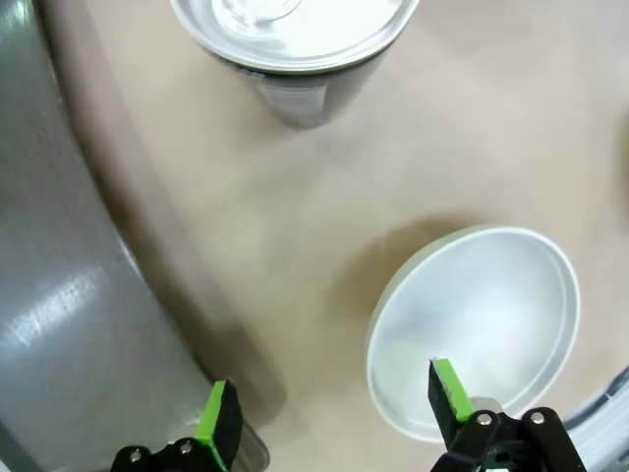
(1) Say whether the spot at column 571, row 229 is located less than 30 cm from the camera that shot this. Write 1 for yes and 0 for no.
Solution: 1
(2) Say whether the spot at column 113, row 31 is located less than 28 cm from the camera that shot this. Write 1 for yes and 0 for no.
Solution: 1
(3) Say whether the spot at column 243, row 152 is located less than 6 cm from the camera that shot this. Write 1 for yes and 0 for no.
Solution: 0
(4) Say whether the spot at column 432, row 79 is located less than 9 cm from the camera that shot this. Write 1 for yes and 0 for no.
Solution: 0
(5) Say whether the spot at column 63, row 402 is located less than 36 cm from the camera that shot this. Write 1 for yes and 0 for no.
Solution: 1
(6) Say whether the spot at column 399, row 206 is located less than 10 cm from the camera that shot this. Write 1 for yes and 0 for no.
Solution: 0
